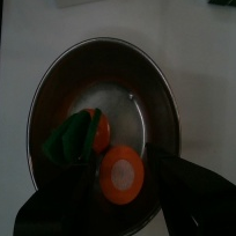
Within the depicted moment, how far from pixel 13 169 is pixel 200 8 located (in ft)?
0.781

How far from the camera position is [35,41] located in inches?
7.42

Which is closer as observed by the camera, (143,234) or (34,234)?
(34,234)

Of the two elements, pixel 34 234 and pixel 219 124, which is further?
pixel 219 124

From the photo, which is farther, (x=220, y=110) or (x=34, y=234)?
(x=220, y=110)

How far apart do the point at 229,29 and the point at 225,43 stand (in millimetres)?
13

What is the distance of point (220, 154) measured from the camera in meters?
0.201

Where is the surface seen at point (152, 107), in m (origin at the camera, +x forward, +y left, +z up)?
(0.179, -0.034, 0.007)

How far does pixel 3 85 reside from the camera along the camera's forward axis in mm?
187

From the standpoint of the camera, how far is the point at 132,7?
194 mm

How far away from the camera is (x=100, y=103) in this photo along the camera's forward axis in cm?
18.8

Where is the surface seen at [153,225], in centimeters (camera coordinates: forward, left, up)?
(19.5, -3.9, -8.8)

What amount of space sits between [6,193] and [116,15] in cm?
18.2

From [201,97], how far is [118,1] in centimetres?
11.8

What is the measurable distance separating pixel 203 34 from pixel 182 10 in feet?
0.099

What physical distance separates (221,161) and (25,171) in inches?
8.39

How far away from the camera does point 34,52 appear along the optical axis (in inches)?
7.41

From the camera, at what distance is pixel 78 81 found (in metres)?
0.171

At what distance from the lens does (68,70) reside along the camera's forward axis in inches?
6.16

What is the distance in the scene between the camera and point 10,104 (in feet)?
0.613

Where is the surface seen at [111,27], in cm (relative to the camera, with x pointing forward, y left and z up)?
(19.3, 0.7, 7.2)
